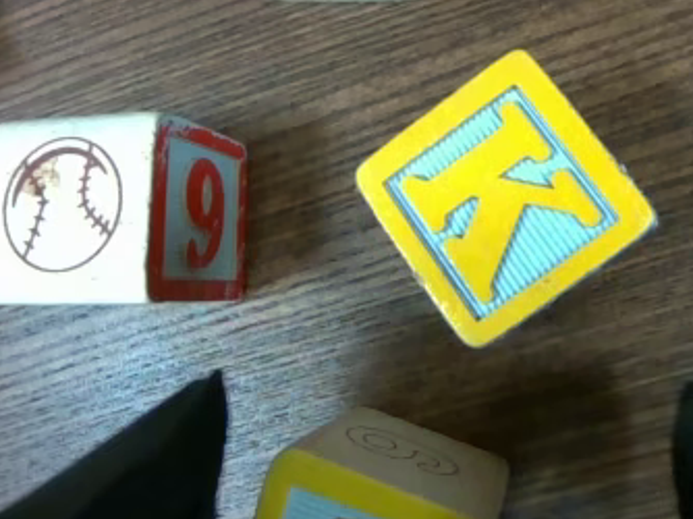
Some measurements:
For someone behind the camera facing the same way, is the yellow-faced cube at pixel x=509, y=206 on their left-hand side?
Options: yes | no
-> no
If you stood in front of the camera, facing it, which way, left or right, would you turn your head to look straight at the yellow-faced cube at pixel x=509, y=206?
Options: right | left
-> left
